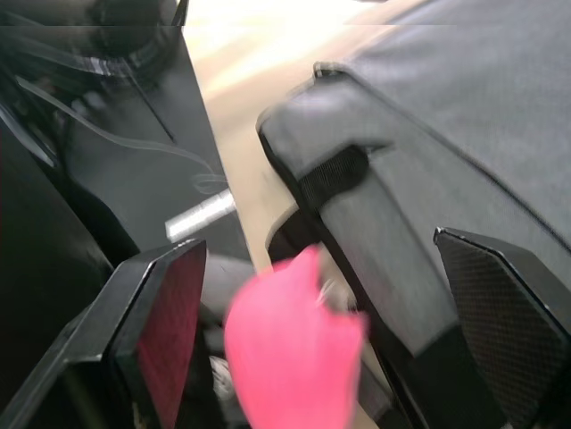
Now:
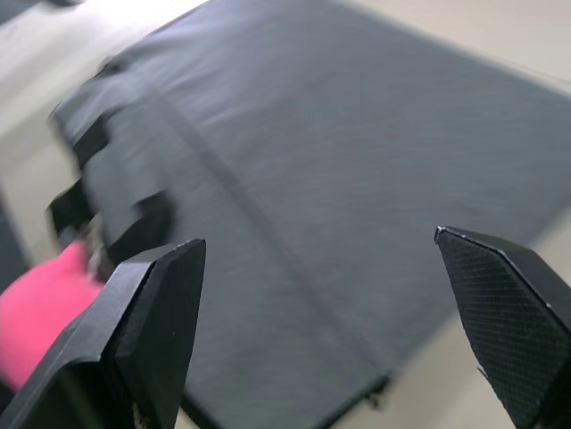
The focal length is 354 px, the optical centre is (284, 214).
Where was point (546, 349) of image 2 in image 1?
on the gripper
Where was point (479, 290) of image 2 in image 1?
on the gripper
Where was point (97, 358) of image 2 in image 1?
on the gripper
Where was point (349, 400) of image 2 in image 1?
out of view
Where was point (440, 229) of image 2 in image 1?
on the gripper
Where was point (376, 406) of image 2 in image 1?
out of view
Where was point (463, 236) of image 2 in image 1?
on the gripper
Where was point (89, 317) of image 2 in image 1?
on the gripper
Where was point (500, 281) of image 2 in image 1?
on the gripper
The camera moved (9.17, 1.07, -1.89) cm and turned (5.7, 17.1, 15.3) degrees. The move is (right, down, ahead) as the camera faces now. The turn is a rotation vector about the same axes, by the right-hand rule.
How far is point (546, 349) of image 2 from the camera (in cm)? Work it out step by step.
In image 1: it moves with the camera, so can't triangulate
Depth by eye ≈ 6.0 cm
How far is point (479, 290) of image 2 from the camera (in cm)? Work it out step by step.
In image 1: it moves with the camera, so can't triangulate
Depth by eye ≈ 8.2 cm
